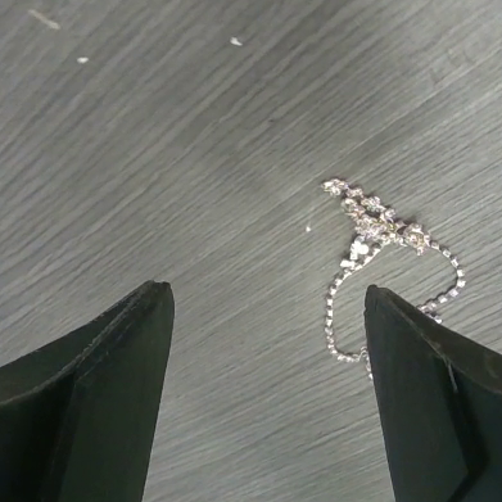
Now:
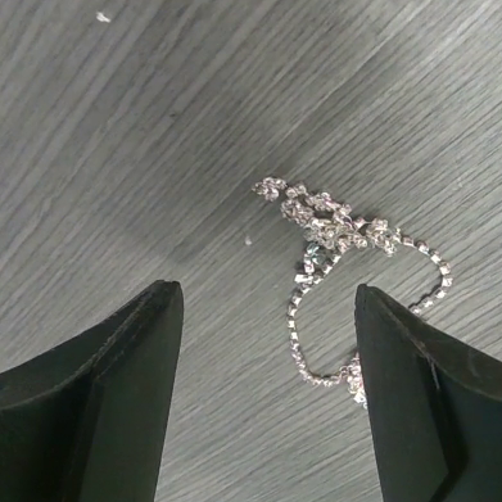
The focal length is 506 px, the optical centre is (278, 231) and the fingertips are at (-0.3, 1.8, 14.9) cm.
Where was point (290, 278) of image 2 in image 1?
[336, 263]
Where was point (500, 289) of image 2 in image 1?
out of view
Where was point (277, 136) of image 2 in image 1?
[348, 148]
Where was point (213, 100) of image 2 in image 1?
[304, 114]
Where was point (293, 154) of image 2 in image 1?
[357, 163]
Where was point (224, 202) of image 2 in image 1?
[296, 193]
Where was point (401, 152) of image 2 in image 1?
[439, 173]
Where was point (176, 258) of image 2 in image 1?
[248, 234]
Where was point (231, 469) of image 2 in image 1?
[250, 430]
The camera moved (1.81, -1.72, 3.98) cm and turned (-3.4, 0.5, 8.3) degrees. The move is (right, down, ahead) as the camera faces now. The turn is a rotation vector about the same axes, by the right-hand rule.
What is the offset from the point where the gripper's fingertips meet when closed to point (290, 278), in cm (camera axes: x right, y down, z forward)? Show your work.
In image 1: (336, 263)
Lens distortion: small
Without the rotation = (336, 263) rotated by (3.4, -0.5, -8.3) degrees = (333, 225)
Shift in y = 225 - 278 = -53 px
Pixels from centre = 225 - 231 = -6 px
Depth = (focal length * move down - pixels from centre * move ahead) / shift = (506 * (-1.72) - (-6) * 3.98) / (-53) = (-870.32 - (-23.88)) / (-53) = -846.44 / (-53) = 16.0 cm
Right of the camera = (x - centre x) * depth / focal length = (290 - 278) * 16.0 / 506 = 0.4 cm
Down from the camera = (y - centre y) * depth / focal length = (278 - 231) * 16.0 / 506 = 1.5 cm
From the fingertips = (right, down, depth) - fingertips = (0.4, 1.5, 16.0) - (-0.3, 1.8, 14.9) = (0.7, -0.3, 1.1) cm
Between the fingers? maybe
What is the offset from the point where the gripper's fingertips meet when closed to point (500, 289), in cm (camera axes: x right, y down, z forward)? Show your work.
In image 1: out of view, so can't triangulate
Estimated depth: about 16.0 cm
Right of the camera = (x - centre x) * depth / focal length = (500 - 278) * 16.0 / 506 = 7.0 cm
Down from the camera = (y - centre y) * depth / focal length = (289 - 231) * 16.0 / 506 = 1.8 cm
From the fingertips = (right, down, depth) - fingertips = (7.0, 1.8, 16.0) - (-0.3, 1.8, 14.9) = (7.3, 0.0, 1.1) cm
Between the fingers? no
